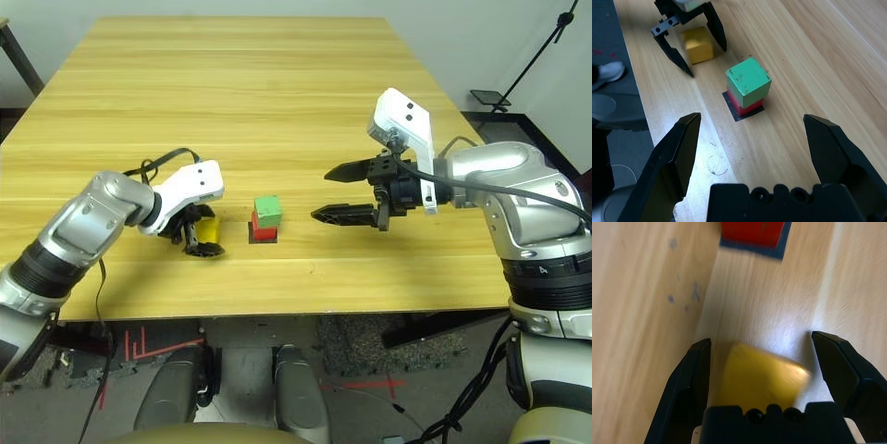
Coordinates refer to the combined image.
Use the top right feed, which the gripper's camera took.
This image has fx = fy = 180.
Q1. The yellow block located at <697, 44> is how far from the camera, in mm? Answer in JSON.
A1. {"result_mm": 279}

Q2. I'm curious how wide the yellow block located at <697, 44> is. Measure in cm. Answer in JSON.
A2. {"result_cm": 4.3}

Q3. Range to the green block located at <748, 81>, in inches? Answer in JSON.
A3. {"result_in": 8.4}

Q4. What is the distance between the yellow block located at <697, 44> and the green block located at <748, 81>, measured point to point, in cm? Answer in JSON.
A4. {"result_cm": 11.9}

